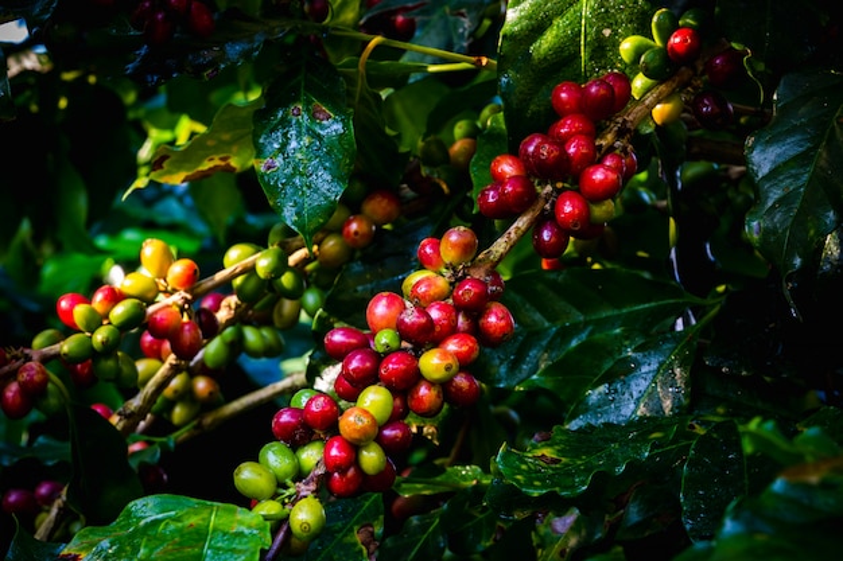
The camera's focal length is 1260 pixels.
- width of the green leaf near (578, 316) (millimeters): 37
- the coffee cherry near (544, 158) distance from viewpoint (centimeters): 39.3
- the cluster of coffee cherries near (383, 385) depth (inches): 15.0
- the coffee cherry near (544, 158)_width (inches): 0.5
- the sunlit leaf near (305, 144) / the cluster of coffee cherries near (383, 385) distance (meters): 0.106
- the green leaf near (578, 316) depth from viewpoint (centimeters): 47.7
